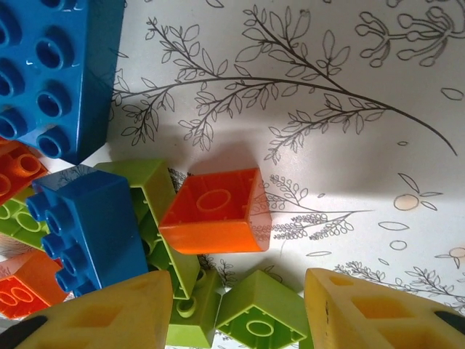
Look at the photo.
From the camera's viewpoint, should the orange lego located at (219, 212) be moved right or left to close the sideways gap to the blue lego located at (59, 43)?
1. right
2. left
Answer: 2.
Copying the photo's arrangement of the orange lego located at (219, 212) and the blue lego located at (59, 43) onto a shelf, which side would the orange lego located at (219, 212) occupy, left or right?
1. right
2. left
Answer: 1.
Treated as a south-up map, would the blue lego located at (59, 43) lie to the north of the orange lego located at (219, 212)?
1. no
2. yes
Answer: 1.
